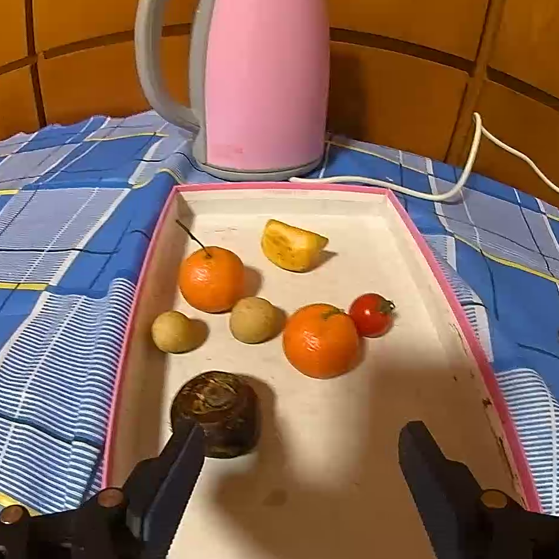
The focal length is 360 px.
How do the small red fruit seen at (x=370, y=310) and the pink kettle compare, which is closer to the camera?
small red fruit
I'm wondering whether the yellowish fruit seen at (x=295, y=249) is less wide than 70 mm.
yes
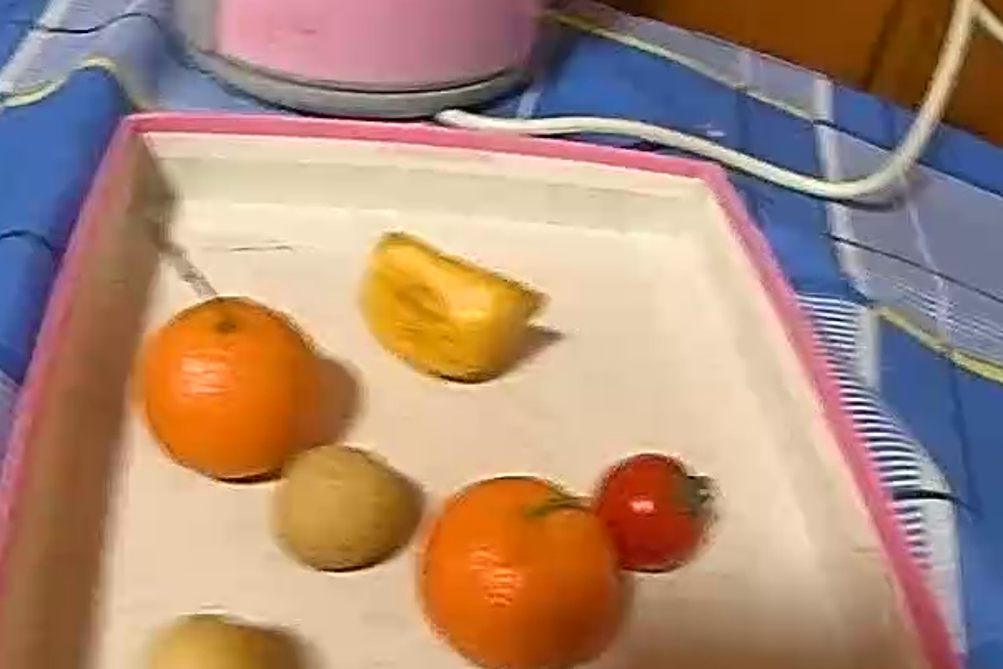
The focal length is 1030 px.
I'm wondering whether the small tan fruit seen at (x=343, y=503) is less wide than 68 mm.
yes
